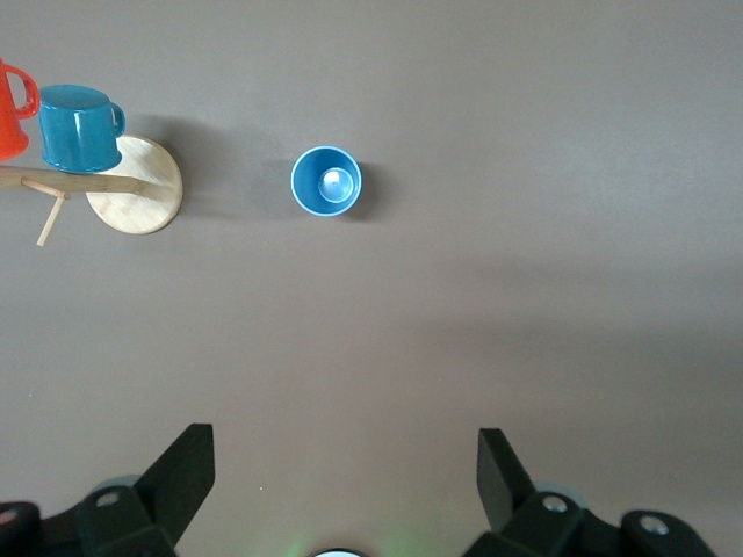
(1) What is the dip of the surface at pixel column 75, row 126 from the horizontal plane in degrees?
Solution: 41 degrees
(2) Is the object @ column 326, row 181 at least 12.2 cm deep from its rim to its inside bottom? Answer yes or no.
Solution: No
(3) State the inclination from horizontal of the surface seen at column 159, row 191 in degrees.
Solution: 3 degrees
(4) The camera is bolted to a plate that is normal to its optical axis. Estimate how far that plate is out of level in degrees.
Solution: 10 degrees
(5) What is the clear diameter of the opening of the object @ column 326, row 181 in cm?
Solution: 7.1 cm
